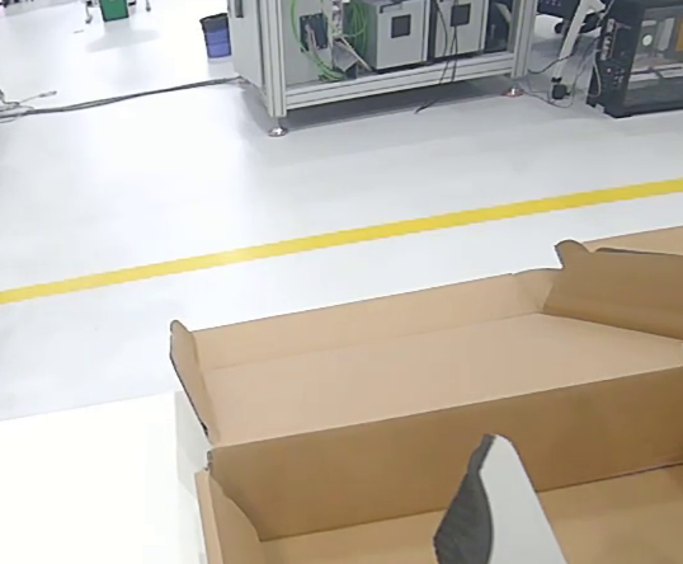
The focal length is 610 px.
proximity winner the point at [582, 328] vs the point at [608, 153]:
the point at [582, 328]
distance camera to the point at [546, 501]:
38 centimeters
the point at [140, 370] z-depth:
158 centimeters
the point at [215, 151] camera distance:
293 centimeters
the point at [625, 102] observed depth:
303 centimeters
